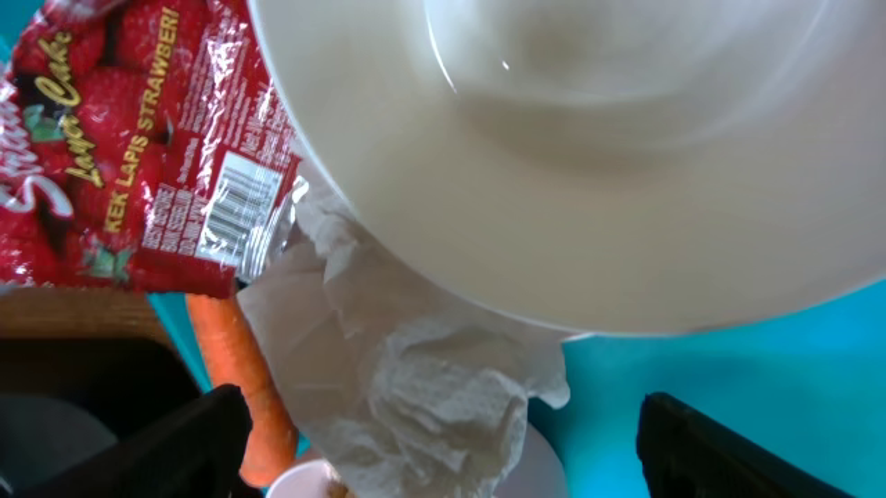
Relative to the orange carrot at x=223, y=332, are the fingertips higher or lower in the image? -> Lower
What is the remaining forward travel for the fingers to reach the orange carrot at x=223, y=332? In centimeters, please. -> 6.5 centimeters
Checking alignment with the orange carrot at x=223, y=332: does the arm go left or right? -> Left
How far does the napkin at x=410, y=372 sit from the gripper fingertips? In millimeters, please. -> 10 millimeters
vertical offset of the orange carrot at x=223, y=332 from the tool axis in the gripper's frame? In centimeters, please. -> 2.9 centimeters down
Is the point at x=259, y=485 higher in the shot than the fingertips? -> No
